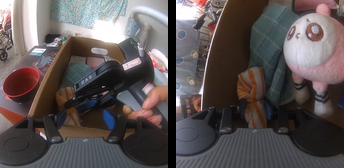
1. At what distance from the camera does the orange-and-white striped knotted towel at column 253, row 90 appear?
12.0 cm
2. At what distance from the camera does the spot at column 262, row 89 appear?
12.2 cm
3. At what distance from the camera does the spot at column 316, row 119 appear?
6.6 cm
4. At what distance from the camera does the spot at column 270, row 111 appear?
9.5 cm
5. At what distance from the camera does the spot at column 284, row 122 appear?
6.9 cm
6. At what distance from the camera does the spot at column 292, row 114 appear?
8.5 cm
